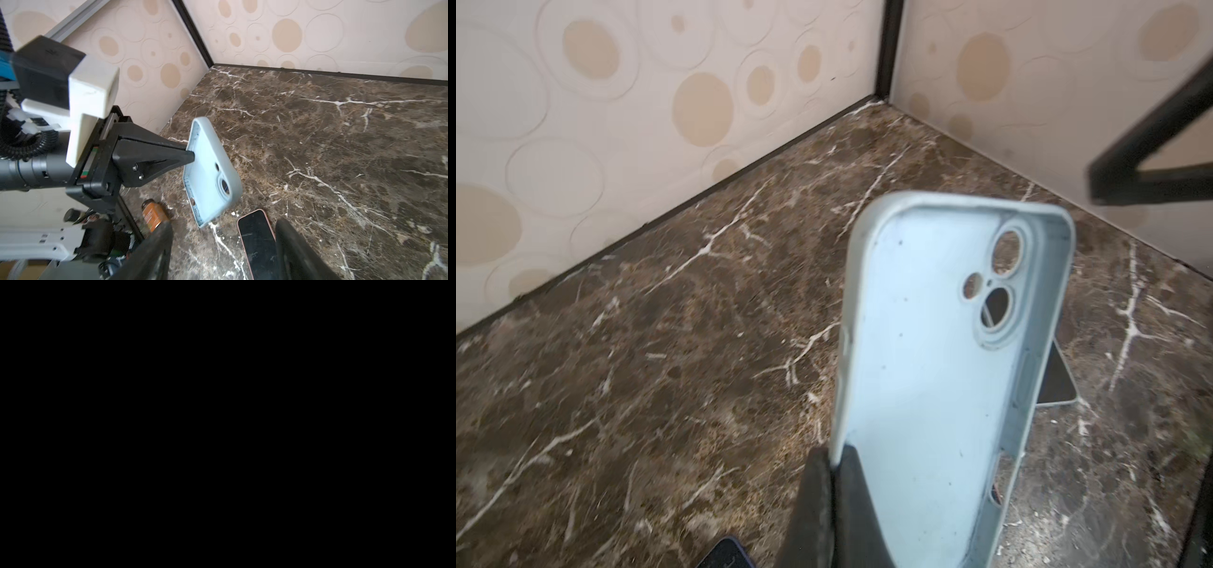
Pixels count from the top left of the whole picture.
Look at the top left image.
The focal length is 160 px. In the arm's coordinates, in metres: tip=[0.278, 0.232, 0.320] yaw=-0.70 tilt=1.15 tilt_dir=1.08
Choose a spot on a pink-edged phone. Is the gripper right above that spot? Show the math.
Pink-edged phone: at (257, 242)
Spot straight below the gripper: (286, 252)
Offset right in the image ≈ -0.056 m
Offset up in the image ≈ 0.018 m
Image right, in the arm's axes = (cos(yaw), sin(yaw)) = (cos(-0.70), sin(-0.70)) = (0.765, -0.644)
Image up, in the arm's axes = (-sin(yaw), cos(yaw)) = (0.644, 0.765)
Move = offset right × image right + offset up × image up = -0.056 × (0.765, -0.644) + 0.018 × (0.644, 0.765) = (-0.031, 0.050) m
Goal = tip + move = (0.278, 0.232) + (-0.031, 0.050) = (0.247, 0.282) m
Length of the move = √((-0.031)² + 0.050²) = 0.059 m
Lined up (within 0.02 m)? 0.059 ≥ 0.02, so no
